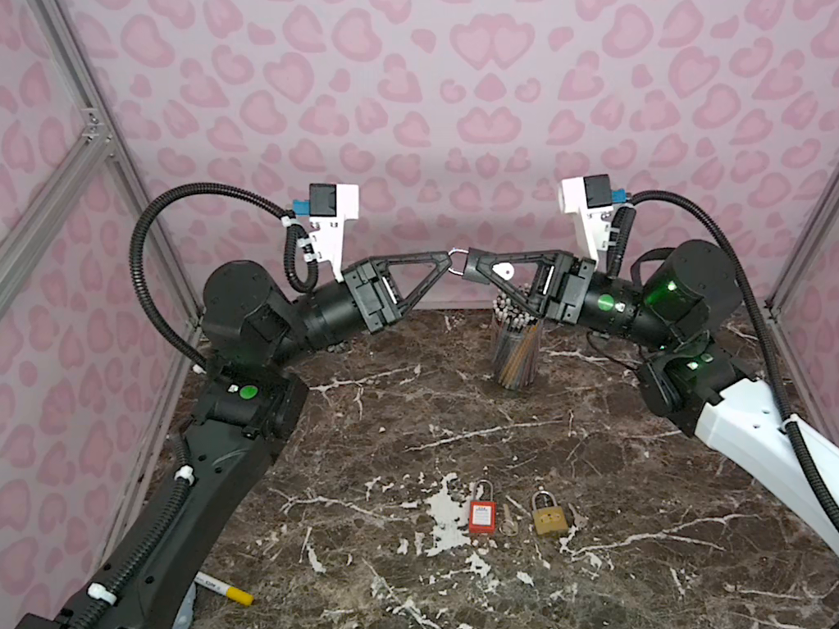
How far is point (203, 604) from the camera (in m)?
0.864
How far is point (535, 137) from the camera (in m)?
0.994
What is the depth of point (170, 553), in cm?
44.7
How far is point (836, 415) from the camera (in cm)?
110.9
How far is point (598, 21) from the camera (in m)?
0.869
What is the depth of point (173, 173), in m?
1.031
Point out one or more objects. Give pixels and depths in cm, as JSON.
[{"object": "brass padlock", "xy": [549, 518], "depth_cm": 92.9}, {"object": "red safety padlock", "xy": [484, 517], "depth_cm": 92.5}]
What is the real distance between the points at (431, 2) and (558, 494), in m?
0.742
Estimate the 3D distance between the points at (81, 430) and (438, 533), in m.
0.561
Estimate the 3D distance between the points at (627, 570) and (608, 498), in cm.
11.5
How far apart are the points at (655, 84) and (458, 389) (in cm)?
58.3
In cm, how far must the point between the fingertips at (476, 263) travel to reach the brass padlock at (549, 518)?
48.6
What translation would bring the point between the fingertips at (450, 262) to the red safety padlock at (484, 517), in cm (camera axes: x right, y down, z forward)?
4.9, 33.3, 32.1
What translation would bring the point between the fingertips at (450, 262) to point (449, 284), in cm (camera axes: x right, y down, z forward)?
-0.2, 2.1, 0.3
